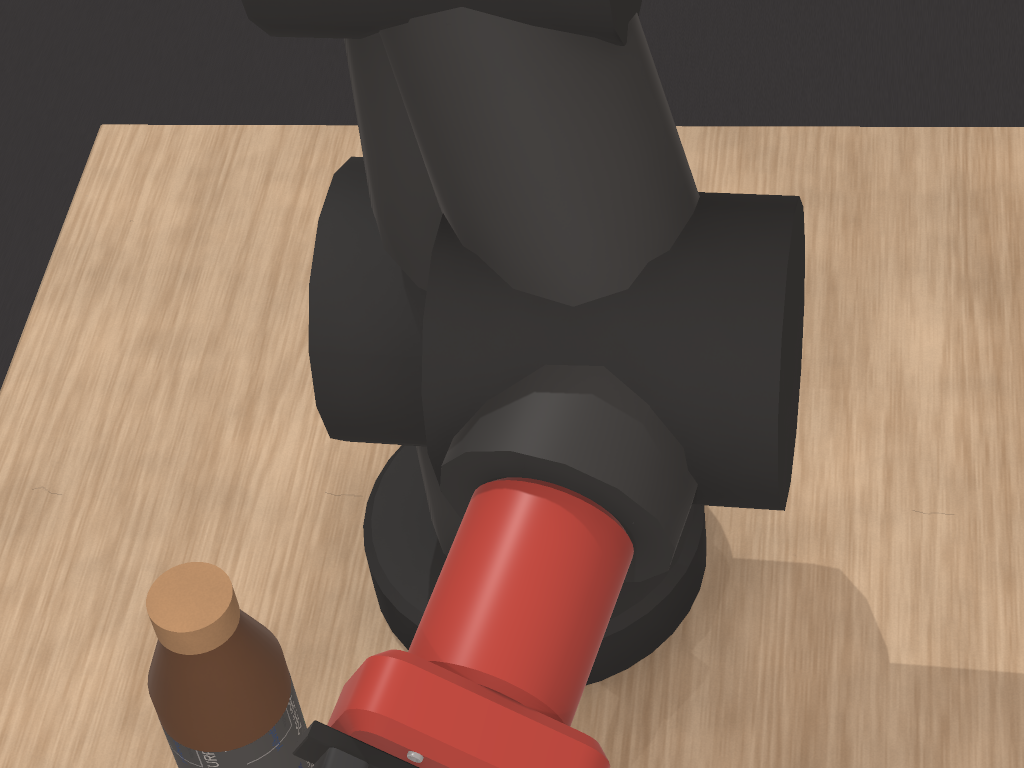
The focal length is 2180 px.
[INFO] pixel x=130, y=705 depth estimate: 89.4 cm
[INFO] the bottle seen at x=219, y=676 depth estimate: 75.1 cm
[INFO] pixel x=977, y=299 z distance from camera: 99.7 cm
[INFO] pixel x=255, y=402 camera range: 100.2 cm
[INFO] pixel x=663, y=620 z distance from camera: 87.2 cm
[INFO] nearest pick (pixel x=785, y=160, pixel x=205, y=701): Pixel x=205, y=701
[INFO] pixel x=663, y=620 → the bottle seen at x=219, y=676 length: 20.2 cm
